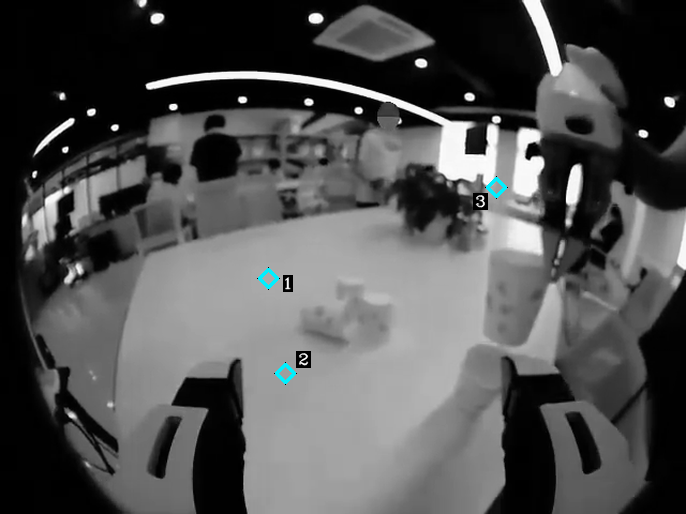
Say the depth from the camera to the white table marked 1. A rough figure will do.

About 566 millimeters

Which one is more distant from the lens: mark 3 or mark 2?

Mark 3

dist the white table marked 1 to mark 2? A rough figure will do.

About 318 millimeters

